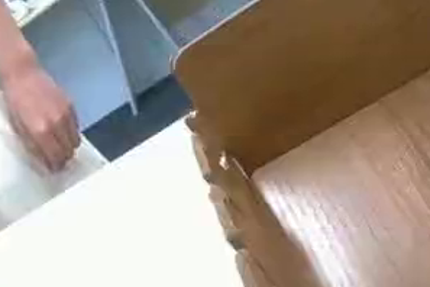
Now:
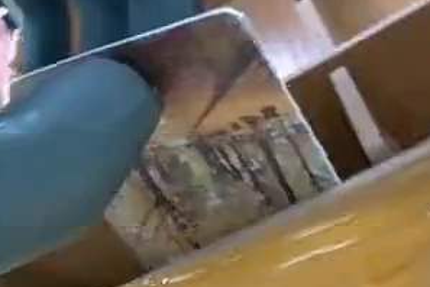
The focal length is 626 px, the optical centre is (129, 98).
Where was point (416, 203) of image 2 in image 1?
out of view
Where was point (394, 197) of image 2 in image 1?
out of view
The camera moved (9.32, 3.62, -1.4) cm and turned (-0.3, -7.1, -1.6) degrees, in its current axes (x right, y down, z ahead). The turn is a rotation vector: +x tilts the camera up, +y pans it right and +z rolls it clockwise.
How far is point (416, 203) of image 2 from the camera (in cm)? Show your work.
Same point in image 1: out of view, so can't triangulate
Depth ≈ 10.2 cm
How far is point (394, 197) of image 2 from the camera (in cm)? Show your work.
Same point in image 1: out of view, so can't triangulate
Depth ≈ 10.3 cm
